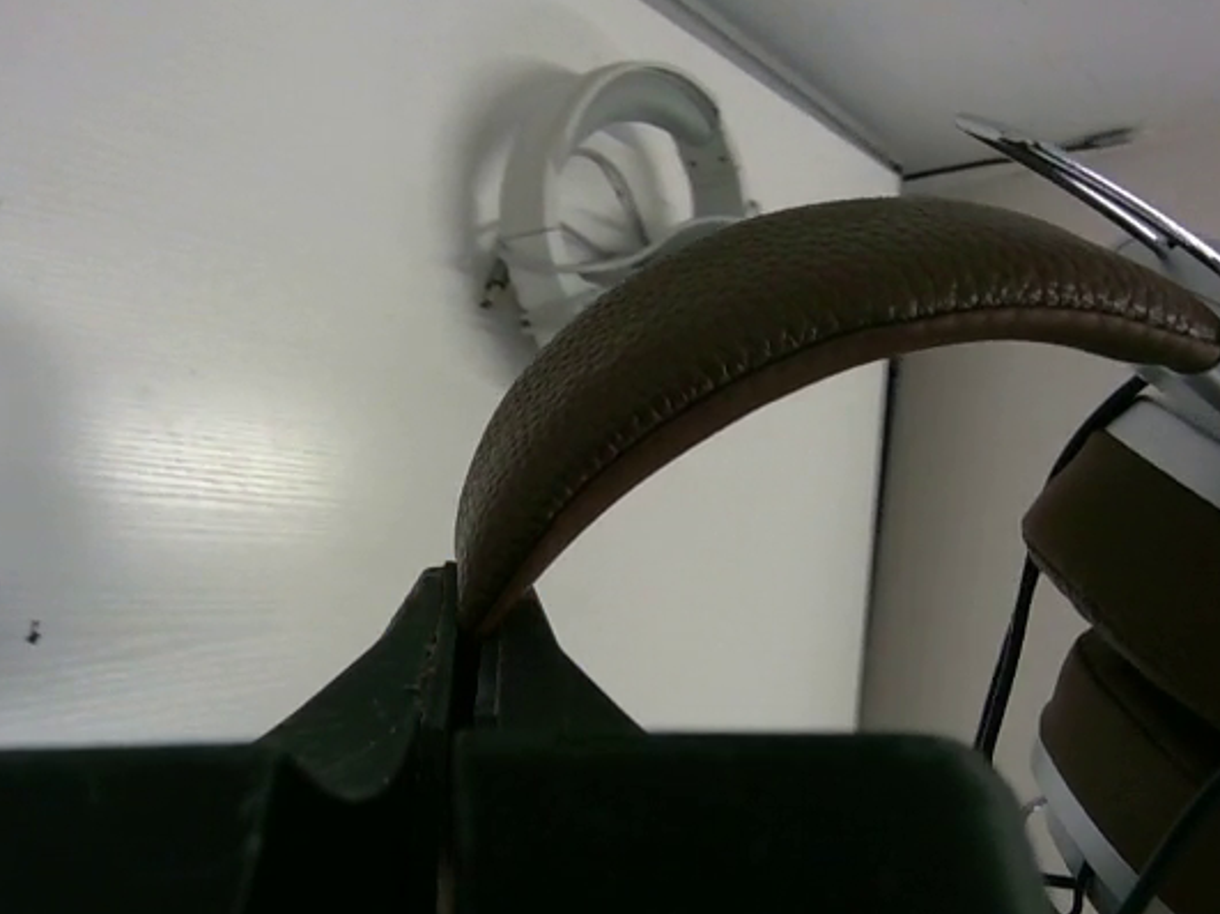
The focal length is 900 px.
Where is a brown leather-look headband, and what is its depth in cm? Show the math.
Position in the image: (798, 297)
Endpoints: (467, 480), (1102, 249)
Apparent size = sqrt((1102 - 467)^2 + (480 - 249)^2) = 676 px
Physical size ≈ 7.8 cm
Depth = focal length * physical size / apparent size = 900 * 7.8 / 676 = 10.4 cm
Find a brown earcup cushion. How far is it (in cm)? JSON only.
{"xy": [1136, 756], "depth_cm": 15.0}
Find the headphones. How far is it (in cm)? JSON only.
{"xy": [557, 285], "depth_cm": 45.5}
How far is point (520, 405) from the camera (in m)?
0.115
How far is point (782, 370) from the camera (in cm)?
9.9
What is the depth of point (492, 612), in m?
0.113
